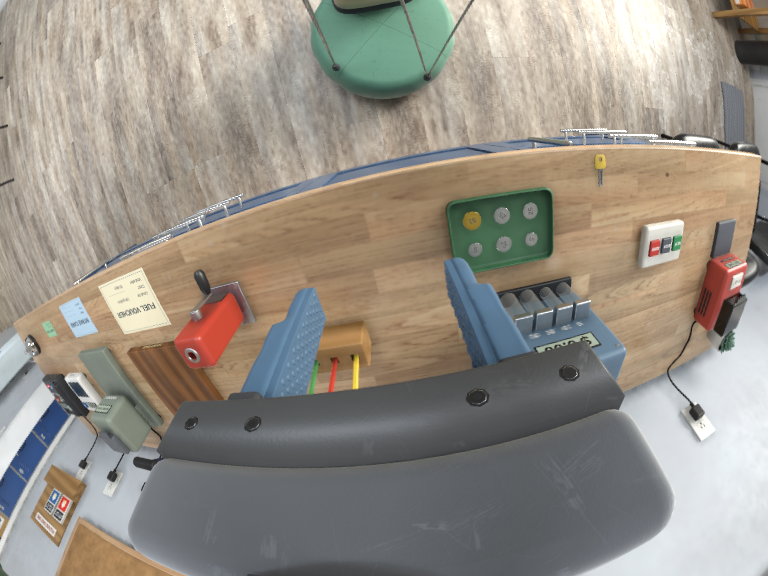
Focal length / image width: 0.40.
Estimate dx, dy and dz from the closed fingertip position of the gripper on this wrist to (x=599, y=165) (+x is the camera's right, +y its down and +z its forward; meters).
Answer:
(0.327, -0.187, 0.202)

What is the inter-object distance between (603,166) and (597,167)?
0.013 metres

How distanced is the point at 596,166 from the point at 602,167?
0.013 m

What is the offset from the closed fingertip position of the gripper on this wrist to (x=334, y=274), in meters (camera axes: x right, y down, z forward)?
(-0.072, -0.021, 0.294)

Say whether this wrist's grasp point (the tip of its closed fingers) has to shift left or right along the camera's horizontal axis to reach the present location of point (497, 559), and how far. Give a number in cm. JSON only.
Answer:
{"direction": "right", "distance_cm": 1.7}

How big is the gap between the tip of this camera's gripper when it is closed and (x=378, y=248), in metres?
0.280

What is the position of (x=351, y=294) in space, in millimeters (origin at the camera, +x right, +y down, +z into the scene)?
(-50, 10, 463)

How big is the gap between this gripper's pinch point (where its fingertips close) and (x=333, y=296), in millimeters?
321

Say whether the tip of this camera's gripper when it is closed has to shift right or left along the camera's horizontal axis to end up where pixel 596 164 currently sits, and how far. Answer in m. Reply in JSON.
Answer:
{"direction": "right", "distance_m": 0.321}

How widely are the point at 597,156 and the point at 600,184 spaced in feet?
0.147

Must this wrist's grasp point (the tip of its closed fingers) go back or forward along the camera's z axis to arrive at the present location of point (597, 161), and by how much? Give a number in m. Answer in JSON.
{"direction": "forward", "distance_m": 0.199}

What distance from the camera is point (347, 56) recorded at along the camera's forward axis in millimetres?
818

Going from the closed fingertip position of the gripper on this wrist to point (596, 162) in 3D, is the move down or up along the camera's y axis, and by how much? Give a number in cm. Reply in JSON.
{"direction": "up", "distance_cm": 19.0}

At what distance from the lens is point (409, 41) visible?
0.792 m

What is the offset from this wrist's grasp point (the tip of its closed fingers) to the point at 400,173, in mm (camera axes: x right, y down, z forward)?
(23, -150, 224)

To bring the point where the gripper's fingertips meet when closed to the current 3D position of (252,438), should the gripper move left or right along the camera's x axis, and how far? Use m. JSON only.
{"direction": "left", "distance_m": 0.028}

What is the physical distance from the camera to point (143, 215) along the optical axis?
1.273 meters

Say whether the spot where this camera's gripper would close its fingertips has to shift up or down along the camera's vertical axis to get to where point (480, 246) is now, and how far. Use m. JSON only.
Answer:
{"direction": "up", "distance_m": 0.061}

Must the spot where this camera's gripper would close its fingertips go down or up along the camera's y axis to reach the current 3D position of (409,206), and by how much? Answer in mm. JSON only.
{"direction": "up", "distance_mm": 111}

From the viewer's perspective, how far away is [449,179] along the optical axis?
379mm
